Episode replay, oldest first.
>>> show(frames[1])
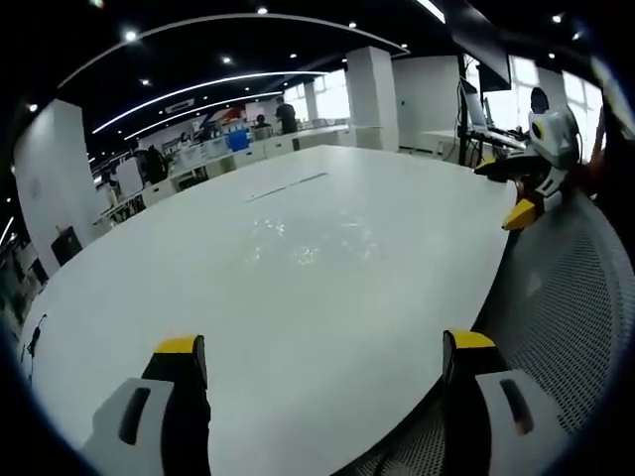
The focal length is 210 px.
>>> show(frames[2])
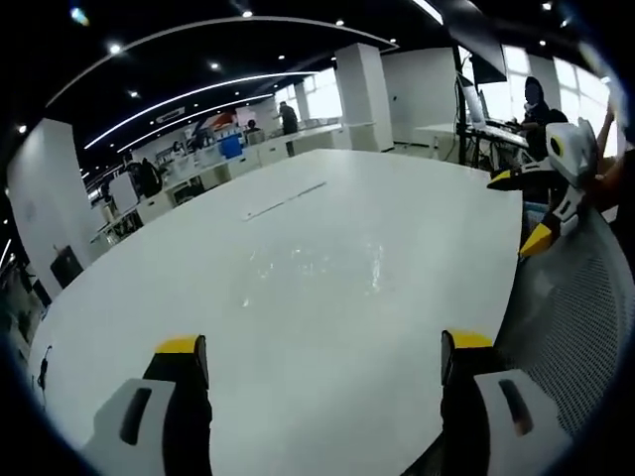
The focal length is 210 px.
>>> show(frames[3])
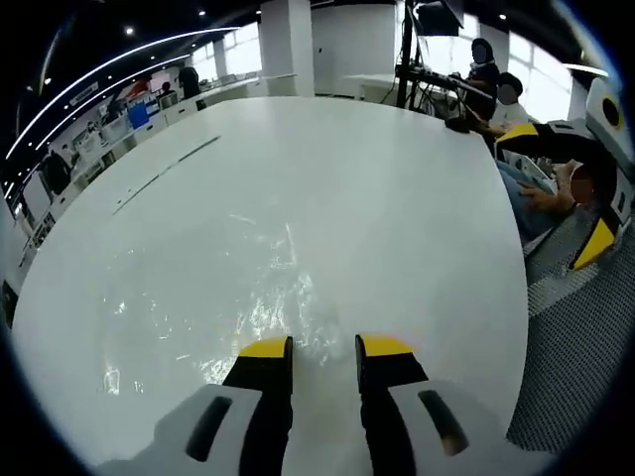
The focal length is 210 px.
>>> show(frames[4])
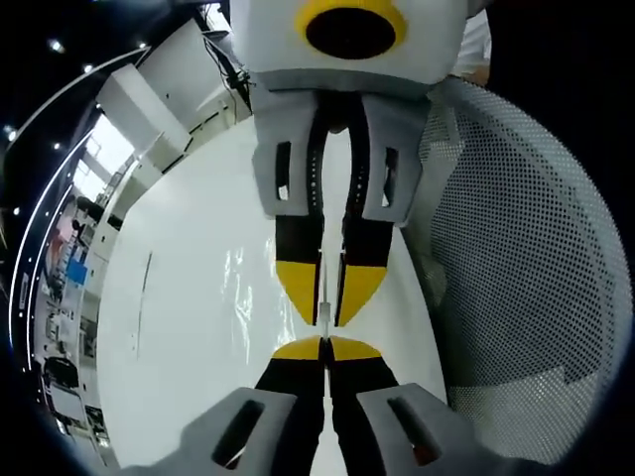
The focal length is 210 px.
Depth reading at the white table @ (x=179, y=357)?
25.5 cm.
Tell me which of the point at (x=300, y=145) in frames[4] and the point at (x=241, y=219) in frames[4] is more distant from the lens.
The point at (x=241, y=219) in frames[4].
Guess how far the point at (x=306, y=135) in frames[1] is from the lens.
304.8 cm.
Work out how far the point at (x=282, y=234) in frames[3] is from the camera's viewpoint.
19.2 cm.
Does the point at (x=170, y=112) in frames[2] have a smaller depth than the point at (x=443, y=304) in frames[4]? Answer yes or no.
No.
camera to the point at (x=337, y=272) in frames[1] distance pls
28.6 cm.
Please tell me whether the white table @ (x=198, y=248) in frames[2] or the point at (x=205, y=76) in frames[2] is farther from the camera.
The point at (x=205, y=76) in frames[2].
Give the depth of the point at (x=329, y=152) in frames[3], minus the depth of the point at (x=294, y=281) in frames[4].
18.9 cm.
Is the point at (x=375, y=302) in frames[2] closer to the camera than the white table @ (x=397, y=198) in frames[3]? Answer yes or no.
No.
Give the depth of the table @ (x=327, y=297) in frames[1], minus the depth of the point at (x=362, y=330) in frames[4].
4.8 cm.
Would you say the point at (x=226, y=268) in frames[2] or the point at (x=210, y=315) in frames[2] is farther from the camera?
The point at (x=226, y=268) in frames[2].
